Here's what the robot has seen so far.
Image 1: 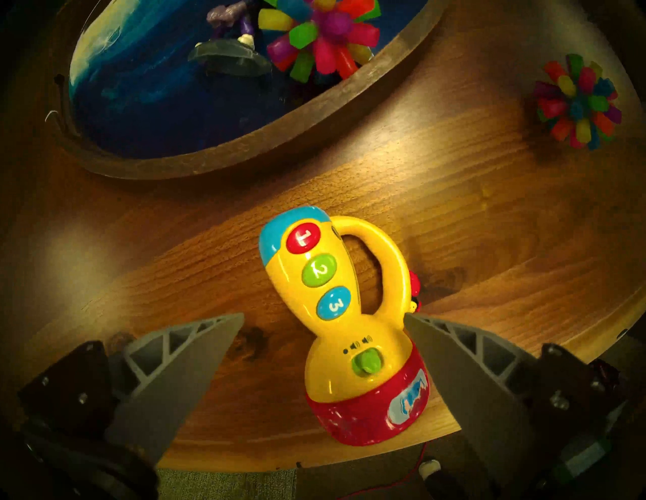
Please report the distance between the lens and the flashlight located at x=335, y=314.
Approx. 0.142 m

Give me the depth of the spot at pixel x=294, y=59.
Approx. 0.139 m

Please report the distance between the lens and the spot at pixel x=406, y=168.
Approx. 0.180 m

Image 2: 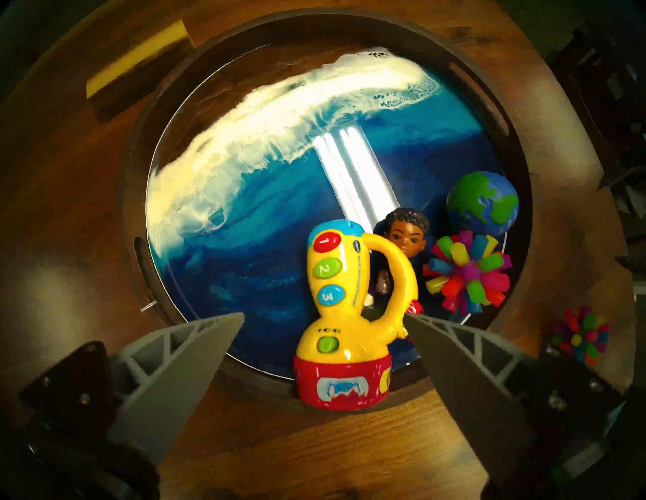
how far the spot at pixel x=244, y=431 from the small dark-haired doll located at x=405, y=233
Approx. 0.262 m

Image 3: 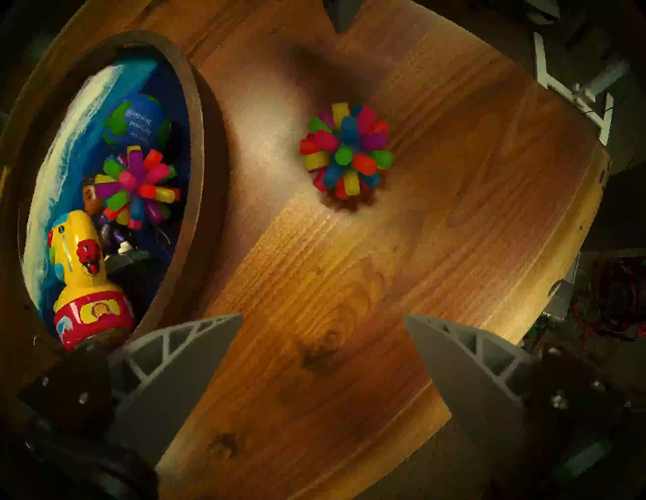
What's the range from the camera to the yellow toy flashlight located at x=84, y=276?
Approx. 0.179 m

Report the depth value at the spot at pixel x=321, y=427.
Approx. 0.230 m

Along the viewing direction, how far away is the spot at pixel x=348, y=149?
Approx. 0.168 m

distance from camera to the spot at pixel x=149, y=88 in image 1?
Approx. 0.180 m

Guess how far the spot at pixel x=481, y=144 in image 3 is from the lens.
Approx. 0.217 m

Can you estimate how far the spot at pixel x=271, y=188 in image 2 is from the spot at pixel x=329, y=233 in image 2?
Approx. 0.093 m

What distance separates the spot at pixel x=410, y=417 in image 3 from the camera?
Approx. 0.220 m

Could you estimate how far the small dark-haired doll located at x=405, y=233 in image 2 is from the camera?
Approx. 0.203 m

